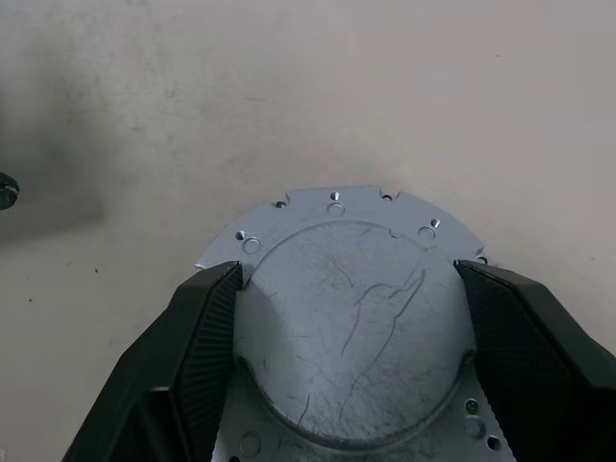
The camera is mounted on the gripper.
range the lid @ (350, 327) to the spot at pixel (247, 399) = 0.027 m
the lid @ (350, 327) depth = 0.086 m
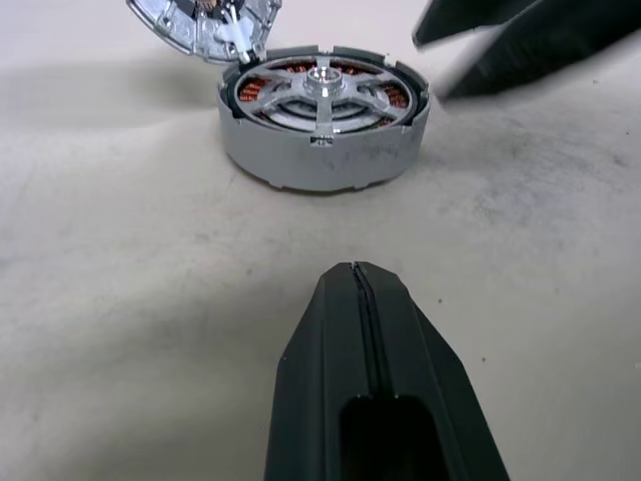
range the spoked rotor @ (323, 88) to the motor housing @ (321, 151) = 0.048 m
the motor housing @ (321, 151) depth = 0.149 m
